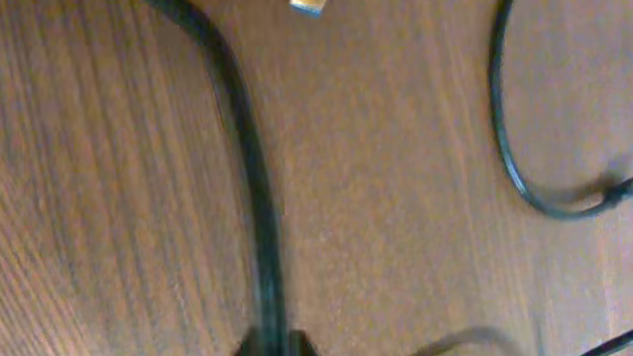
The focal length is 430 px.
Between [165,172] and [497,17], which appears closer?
[165,172]

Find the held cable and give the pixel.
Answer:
(245,133)

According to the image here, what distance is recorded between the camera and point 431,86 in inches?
7.99

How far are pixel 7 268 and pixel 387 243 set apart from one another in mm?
145

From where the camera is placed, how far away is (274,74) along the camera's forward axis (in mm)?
162

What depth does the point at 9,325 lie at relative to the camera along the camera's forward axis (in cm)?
12.1

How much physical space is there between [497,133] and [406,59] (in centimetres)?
6.9

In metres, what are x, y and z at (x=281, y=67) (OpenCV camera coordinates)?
(-0.013, -0.041, 0.163)

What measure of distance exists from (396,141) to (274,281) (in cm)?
8.1

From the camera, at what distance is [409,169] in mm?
199

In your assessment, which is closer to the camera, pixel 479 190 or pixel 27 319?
pixel 27 319

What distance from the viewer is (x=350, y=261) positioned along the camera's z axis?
185 mm

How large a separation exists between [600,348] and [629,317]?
51mm

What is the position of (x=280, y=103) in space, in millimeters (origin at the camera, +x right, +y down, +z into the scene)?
(-14, -28, 164)

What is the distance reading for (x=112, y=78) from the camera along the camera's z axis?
13.3cm

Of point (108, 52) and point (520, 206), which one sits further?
point (520, 206)

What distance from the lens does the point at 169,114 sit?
0.468ft

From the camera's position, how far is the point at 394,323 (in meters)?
0.200
